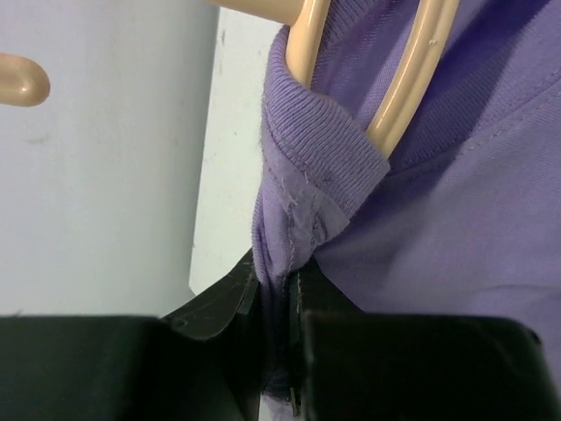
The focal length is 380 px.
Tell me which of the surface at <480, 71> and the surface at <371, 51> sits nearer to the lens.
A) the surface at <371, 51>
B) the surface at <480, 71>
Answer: A
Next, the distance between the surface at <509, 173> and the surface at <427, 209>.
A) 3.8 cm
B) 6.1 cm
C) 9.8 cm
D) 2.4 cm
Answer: A
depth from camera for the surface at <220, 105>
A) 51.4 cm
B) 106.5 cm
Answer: A
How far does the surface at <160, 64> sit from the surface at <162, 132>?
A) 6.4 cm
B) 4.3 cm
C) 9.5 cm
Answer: C
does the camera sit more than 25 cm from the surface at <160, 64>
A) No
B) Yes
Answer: B
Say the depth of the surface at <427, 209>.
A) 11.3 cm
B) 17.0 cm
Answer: B
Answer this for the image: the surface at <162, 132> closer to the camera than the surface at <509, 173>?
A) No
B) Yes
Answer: A
